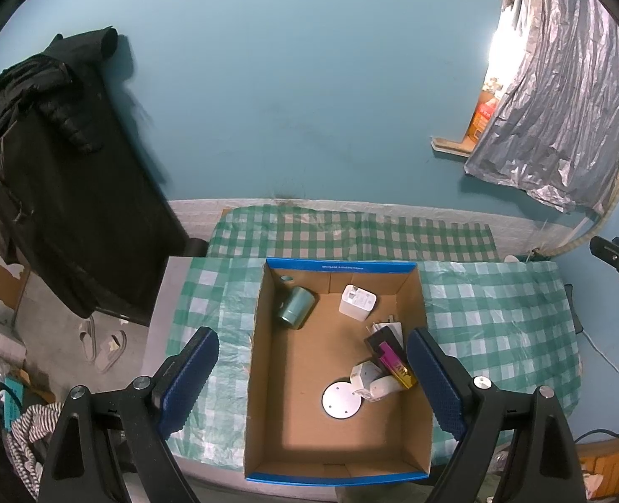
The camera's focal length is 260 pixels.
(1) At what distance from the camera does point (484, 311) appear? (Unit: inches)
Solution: 16.6 in.
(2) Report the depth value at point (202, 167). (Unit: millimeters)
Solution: 844 mm.
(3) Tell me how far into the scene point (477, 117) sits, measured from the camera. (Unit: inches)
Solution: 23.7 in.
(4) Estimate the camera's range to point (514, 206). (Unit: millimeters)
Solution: 848 mm.
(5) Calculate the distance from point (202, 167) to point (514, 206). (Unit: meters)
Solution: 1.294 m.
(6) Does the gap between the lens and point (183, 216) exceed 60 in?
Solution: No.
